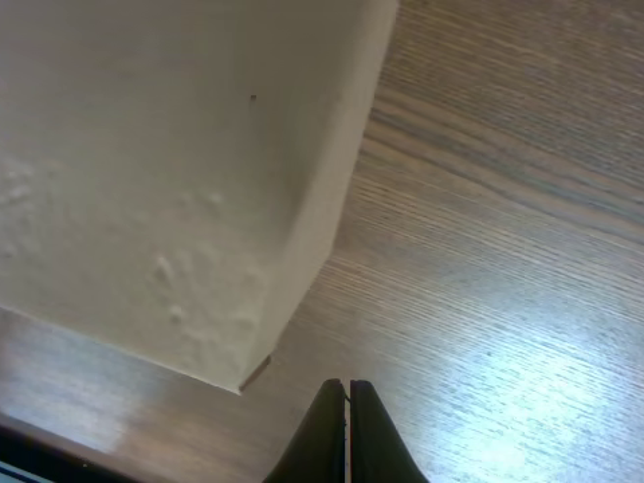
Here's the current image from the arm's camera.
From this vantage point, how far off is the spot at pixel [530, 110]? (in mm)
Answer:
209 millimetres
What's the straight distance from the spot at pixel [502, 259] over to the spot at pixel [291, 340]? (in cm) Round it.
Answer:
14 centimetres
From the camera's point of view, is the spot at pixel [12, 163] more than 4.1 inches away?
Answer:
yes
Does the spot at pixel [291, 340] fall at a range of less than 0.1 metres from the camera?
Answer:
no
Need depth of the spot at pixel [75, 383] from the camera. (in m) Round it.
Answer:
0.34 metres
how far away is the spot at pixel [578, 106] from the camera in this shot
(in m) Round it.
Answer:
0.20 metres
